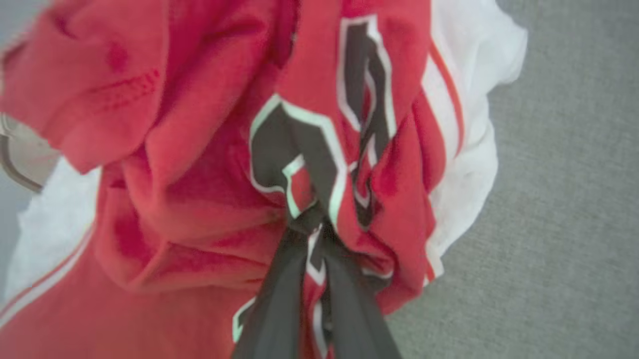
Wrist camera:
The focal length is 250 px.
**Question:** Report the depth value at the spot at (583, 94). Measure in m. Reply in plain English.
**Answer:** Seen from the camera, the spot at (583, 94) lies at a depth of 0.112 meters.

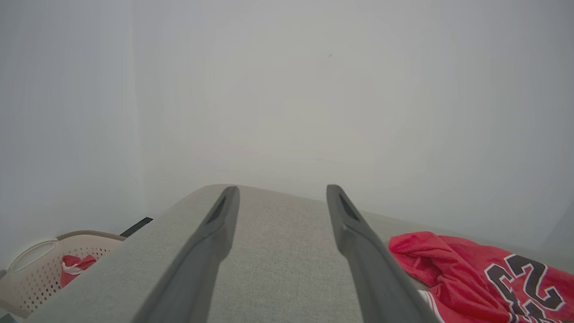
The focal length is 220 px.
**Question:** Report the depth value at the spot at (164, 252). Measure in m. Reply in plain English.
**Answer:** Seen from the camera, the spot at (164, 252) lies at a depth of 0.311 meters.

